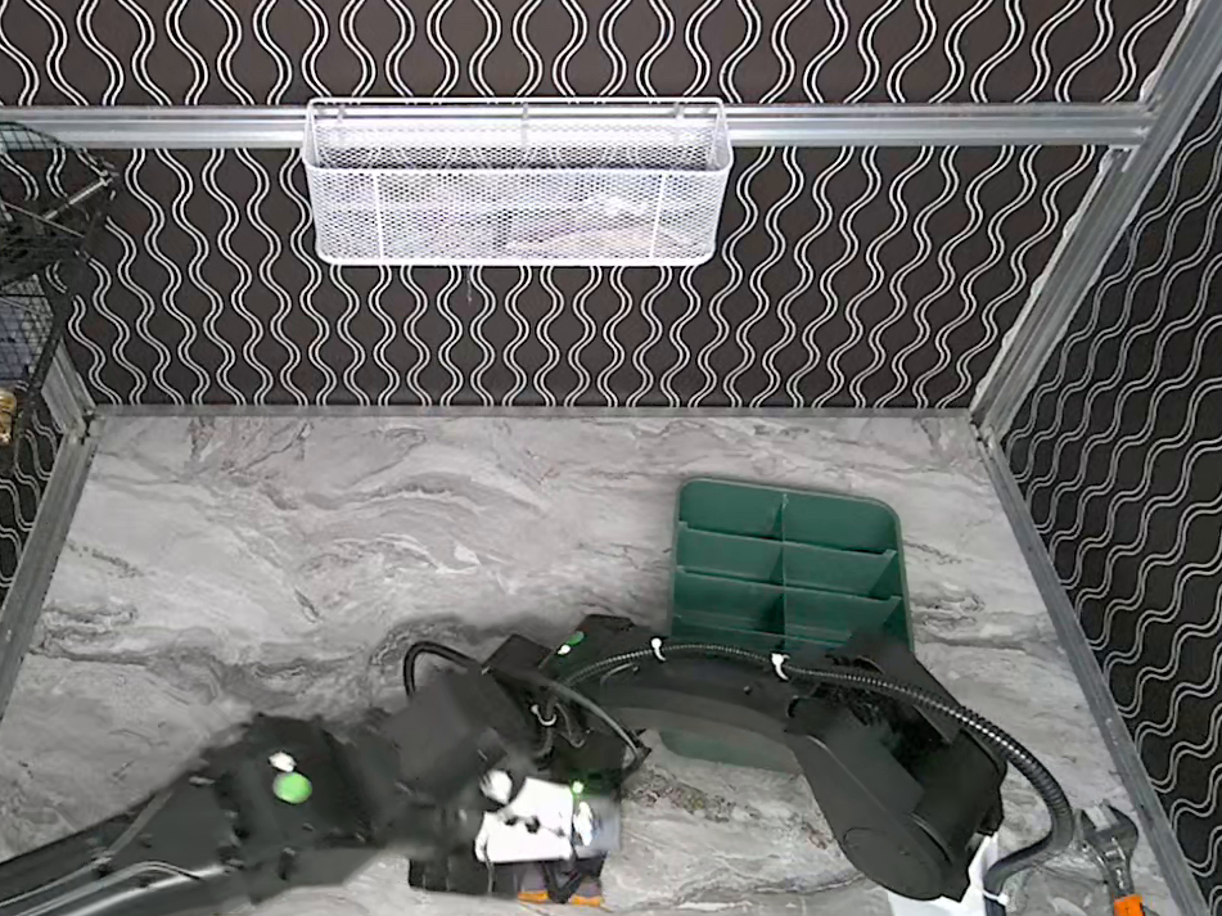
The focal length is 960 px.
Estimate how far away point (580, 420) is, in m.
1.23
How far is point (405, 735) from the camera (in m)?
0.53
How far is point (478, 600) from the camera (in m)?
1.06
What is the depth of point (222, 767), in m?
0.50
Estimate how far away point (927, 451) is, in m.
1.19
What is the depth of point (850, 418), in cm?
123.2
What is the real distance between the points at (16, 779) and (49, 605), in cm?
20.2
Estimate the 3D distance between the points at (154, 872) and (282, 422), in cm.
82.4
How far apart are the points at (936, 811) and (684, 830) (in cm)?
40.1
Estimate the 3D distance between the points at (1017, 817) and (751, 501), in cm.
39.3
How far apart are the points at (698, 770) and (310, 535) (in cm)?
50.0
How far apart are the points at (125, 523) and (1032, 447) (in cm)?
110.9
